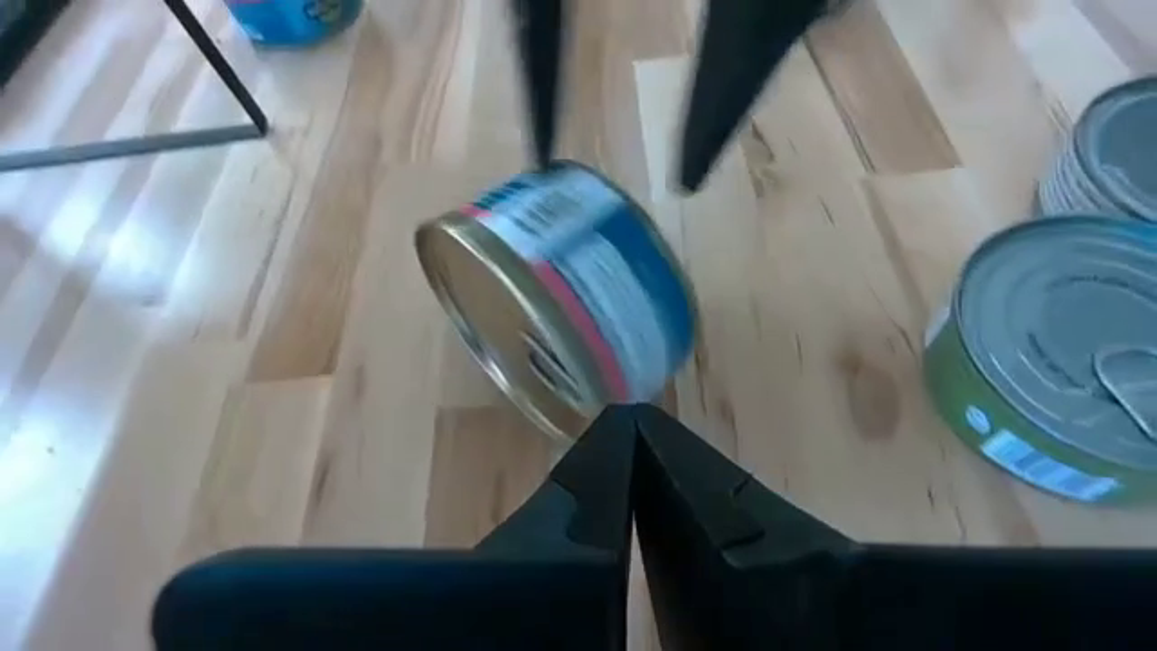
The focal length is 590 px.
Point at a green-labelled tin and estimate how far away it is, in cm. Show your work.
Pixel: (1042, 335)
Edges: (1040, 221), (1040, 487)
Apparent size = 487 - 221 = 266 px
Actual size ~ 8.4 cm
Depth = focal length * actual size / apparent size = 590 * 8.4 / 266 = 18.6 cm
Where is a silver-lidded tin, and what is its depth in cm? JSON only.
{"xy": [561, 286], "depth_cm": 13.8}
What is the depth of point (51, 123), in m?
0.351
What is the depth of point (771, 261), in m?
0.233
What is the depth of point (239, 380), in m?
0.235
